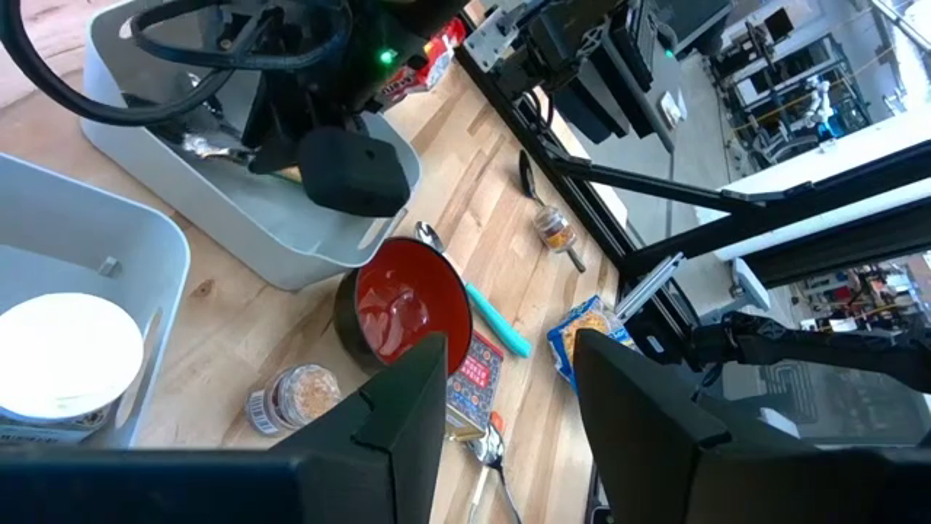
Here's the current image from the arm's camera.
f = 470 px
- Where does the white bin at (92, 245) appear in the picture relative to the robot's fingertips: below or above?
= above
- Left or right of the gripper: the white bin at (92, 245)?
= left
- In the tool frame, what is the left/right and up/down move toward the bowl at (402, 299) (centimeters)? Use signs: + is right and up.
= (-6.6, -10.1)
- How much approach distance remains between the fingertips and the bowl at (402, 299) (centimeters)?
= 25.7
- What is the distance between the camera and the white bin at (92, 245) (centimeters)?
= 24.8
